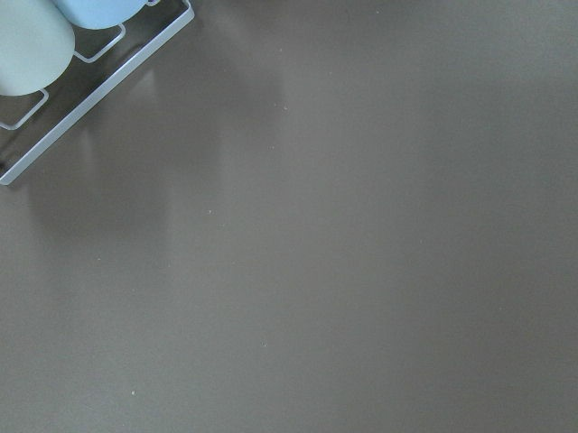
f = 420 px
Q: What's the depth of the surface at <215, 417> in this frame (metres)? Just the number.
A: 0.352
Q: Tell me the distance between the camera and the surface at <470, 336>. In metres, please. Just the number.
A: 0.353
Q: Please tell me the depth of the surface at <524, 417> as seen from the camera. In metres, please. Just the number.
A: 0.349
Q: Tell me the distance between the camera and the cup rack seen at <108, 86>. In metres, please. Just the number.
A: 0.365
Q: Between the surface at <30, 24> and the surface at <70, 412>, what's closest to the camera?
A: surface at <30, 24>
